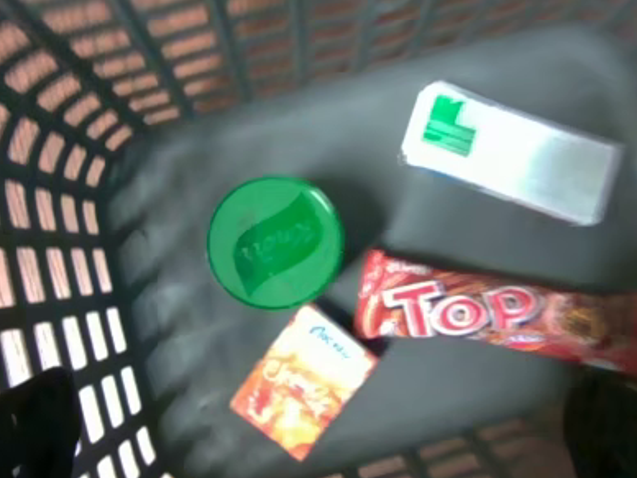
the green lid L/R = left
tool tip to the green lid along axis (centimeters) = 15
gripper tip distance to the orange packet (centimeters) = 21
